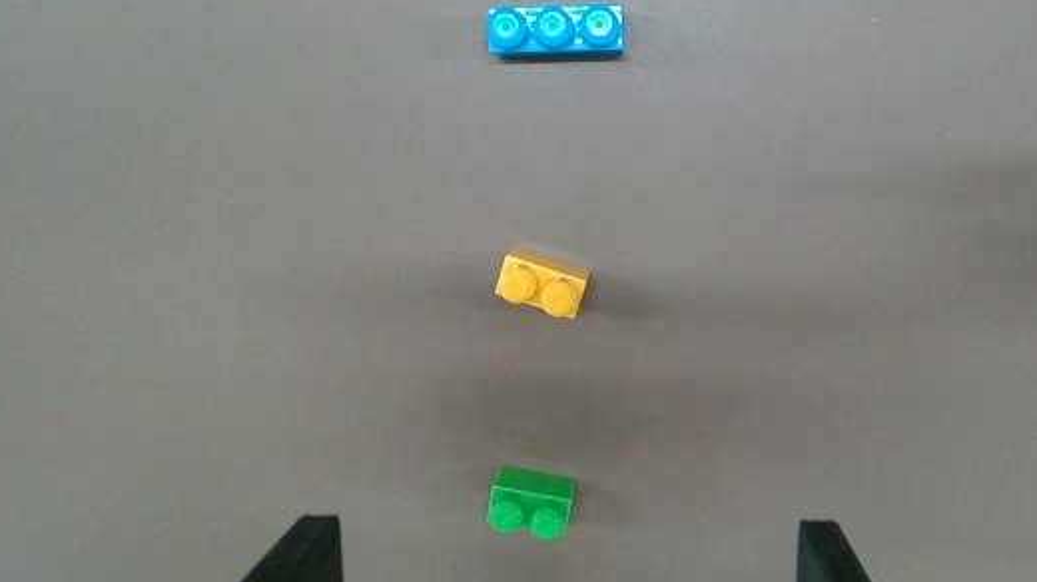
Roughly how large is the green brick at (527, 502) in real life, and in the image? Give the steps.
Real span ≈ 6.1 cm
Opposite edges: (490, 495), (568, 511)
Span in the image = √((568 − 490)² + (511 − 495)²) = 80 px
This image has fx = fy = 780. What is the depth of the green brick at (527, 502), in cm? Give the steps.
Distance from the camera = focal length × real span / span in the image = 780 × 6.1 / 80 = 59.5 cm
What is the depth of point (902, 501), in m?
0.639
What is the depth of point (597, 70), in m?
0.579
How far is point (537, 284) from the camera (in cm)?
56.3
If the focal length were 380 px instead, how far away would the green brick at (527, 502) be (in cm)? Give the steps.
Distance from the camera = focal length × real span / span in the image = 380 × 6.1 / 80 = 29.0 cm
